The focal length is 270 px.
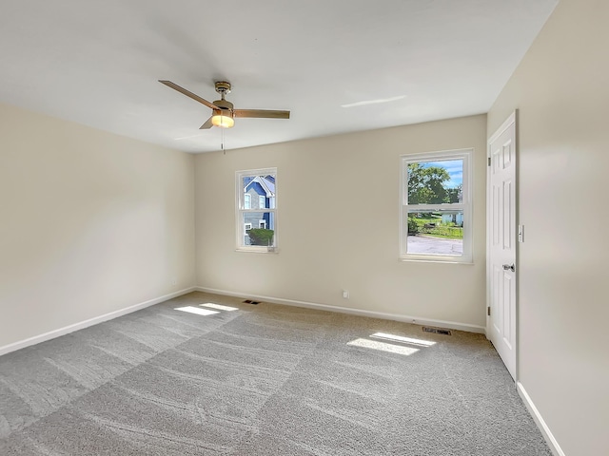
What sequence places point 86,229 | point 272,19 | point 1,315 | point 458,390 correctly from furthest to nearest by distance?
point 86,229 → point 1,315 → point 458,390 → point 272,19

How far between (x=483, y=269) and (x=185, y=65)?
3590mm

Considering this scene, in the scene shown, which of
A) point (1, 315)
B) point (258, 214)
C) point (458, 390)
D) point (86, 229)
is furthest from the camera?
point (258, 214)

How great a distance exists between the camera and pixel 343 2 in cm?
146

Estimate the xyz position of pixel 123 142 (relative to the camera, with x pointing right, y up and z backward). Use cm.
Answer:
(-256, 121, -375)

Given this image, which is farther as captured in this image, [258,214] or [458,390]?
[258,214]

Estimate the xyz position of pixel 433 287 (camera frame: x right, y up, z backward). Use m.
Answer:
(1.59, -0.73, -3.29)

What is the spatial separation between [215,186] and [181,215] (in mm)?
780

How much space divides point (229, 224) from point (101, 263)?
6.12 ft

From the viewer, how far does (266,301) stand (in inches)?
170

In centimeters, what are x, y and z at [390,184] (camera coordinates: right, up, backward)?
(112, 56, -345)

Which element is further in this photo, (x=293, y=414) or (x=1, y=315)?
(x=1, y=315)

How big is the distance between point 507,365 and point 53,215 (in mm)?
4906

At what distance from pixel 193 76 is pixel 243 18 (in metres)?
0.83

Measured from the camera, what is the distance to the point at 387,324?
11.1ft

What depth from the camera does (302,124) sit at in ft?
10.9

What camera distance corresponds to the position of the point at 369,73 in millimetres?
2166

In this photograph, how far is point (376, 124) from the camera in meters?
3.35

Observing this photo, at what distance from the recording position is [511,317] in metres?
2.21

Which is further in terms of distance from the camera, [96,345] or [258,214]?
[258,214]

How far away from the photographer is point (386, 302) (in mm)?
3527

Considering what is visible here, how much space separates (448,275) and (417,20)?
2.67 metres

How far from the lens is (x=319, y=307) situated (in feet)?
12.9
